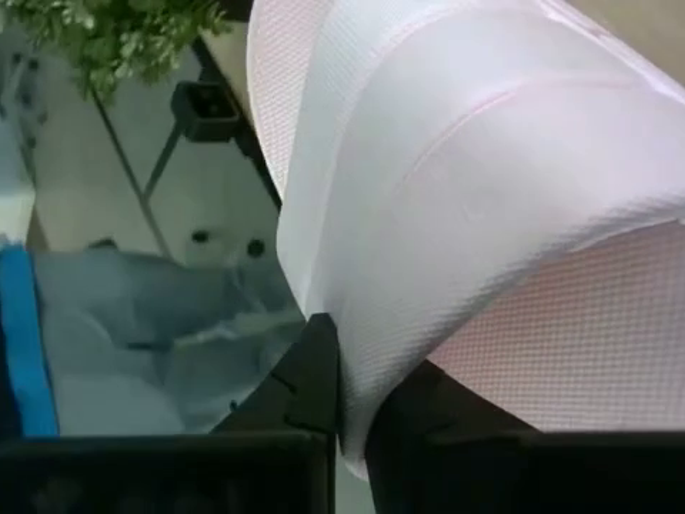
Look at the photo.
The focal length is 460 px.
**Question:** How far from the camera would you say the spot at pixel (493, 273) is?
a) 14.1 centimeters b) 7.2 centimeters
**Answer:** b

**Question:** Which of these is closer to the viewer: the spot at pixel (180, 177) or the spot at pixel (661, 386)?
a) the spot at pixel (661, 386) b) the spot at pixel (180, 177)
**Answer:** a

**Question:** Who's farther from the camera here, the spot at pixel (263, 273) or the spot at pixel (10, 76)?
a) the spot at pixel (263, 273) b) the spot at pixel (10, 76)
**Answer:** b

**Question:** What's the length of the vector from the spot at pixel (661, 386) to the spot at pixel (180, 177)?
a) 128.3 centimeters b) 75.6 centimeters c) 217.8 centimeters
**Answer:** c

**Question:** What's the camera's distance to the spot at pixel (27, 230)?
a) 367.4 centimeters b) 729.7 centimeters c) 1448.9 centimeters d) 2877.2 centimeters
**Answer:** a

**Question:** the depth at the spot at pixel (514, 399)?
a) 13.7 centimeters b) 20.8 centimeters
**Answer:** a

